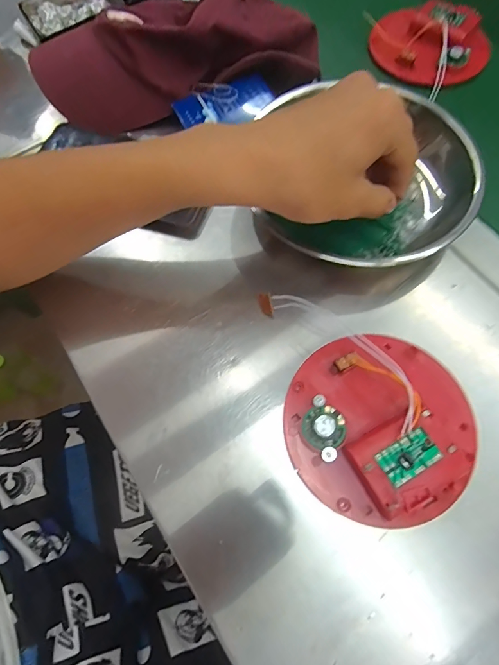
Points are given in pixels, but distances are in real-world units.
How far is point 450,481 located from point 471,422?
0.152 feet

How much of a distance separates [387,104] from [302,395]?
0.181 m

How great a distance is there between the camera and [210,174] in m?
0.215

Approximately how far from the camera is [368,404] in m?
0.262

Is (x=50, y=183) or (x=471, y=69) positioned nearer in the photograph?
(x=50, y=183)

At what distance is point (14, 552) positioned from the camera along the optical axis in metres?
0.329

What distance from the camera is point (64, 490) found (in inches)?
13.83

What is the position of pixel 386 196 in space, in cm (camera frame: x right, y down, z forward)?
(9.1, -9.0, 25.2)

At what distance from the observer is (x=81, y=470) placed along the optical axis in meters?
0.362

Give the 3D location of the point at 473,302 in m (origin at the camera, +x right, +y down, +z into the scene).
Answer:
(0.172, -0.023, 0.294)

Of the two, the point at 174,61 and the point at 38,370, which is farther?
the point at 38,370

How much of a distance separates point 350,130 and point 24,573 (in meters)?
0.415

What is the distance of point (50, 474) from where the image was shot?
13.85 inches

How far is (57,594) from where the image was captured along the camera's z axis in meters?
0.337

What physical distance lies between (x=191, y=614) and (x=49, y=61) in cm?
54.8

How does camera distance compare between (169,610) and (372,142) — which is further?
(169,610)

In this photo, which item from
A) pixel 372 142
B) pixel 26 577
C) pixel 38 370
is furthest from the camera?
pixel 38 370

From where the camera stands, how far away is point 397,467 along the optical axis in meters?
0.228

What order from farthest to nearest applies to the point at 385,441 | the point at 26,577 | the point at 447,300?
the point at 26,577
the point at 447,300
the point at 385,441

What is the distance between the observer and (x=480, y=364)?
0.275 m

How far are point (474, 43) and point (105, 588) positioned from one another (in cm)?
66.3

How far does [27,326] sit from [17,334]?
31 millimetres

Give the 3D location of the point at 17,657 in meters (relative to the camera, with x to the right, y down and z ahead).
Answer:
(-0.175, 0.246, 0.291)
